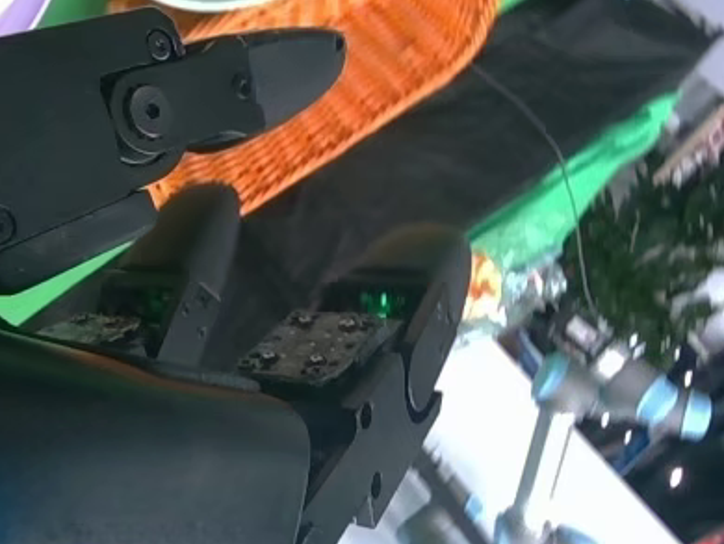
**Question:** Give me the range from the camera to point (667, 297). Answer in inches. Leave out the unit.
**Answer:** 160.7

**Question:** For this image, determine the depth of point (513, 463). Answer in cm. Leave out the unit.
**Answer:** 196.5

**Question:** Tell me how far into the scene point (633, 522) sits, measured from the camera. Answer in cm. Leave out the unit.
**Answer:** 185.3

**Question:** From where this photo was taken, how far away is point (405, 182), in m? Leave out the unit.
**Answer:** 1.041

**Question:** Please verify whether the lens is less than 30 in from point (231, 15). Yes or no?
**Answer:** Yes.

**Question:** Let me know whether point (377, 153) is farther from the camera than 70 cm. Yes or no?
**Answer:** Yes.

